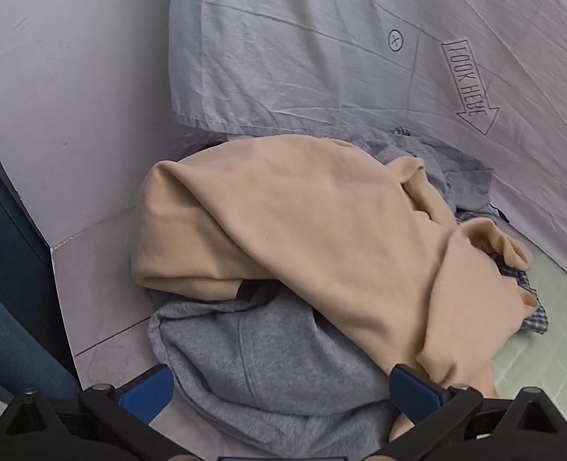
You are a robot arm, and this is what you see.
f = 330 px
How far into the scene is pixel column 423, row 209, counting from the camera?
Answer: Roughly 11.1 in from the viewpoint.
Straight-line distance, pixel column 331, row 276 to pixel column 196, row 438?
Answer: About 6.5 in, straight-line.
So how far away from us is pixel column 256, row 390 in this picture?
Answer: 8.0 in from the camera.
What's the as-the-crow-flies distance from pixel column 256, row 390 to pixel column 237, row 193?
Answer: The distance is about 5.4 in.
Please tell me the depth of pixel column 42, row 66 as seen from the camera.
Answer: It's about 8.8 in away.
Depth of pixel column 182, row 58 from the viewer?
Answer: The depth is 9.5 in.
Depth reading at pixel column 237, row 193?
Answer: Estimated at 9.2 in.
Can you tell how far pixel column 196, row 438 is from the camera?
Answer: Around 8.6 in.
